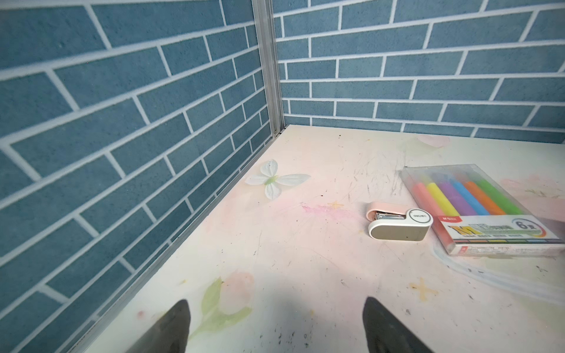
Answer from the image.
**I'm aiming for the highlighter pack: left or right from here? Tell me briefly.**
Right for the highlighter pack.

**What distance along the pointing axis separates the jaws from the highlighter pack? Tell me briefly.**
Approx. 0.120 m.

